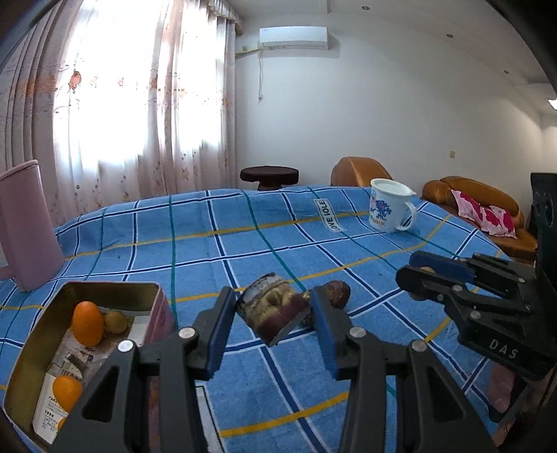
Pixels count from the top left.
- Which is closer to the camera if you compare the blue checked cloth near (243, 251) and the small green fruit near (116, 321)?
- The small green fruit
- which one closer to camera, the spot at pixel (203, 119) or the spot at pixel (427, 187)?
- The spot at pixel (203, 119)
- How far from the camera would you say the spot at pixel (350, 81) is in m?
- 1.84 meters
- Measure the blue checked cloth near (243, 251) to the small green fruit near (116, 321), straight line. Give it in m.
- 0.21 meters
- I want to know how far the spot at pixel (139, 220) is from the camera. Give it in m.
- 0.35 meters
- For this image, is the spot at pixel (250, 172) less than 4 meters away from the camera? Return a boolean.
- True
